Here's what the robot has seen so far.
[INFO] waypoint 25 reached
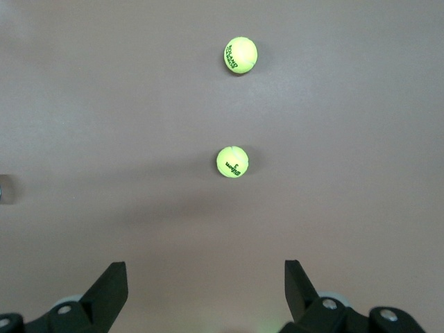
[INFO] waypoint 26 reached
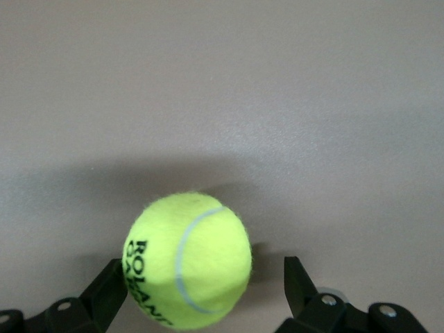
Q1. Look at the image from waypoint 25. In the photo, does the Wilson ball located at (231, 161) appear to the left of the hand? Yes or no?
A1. no

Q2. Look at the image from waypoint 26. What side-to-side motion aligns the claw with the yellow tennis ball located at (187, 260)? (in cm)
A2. left 0.5 centimeters

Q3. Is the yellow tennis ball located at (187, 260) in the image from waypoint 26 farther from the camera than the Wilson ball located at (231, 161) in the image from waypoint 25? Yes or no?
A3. no

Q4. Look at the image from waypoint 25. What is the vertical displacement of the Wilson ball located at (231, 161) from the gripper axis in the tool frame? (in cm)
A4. up 2.5 centimeters

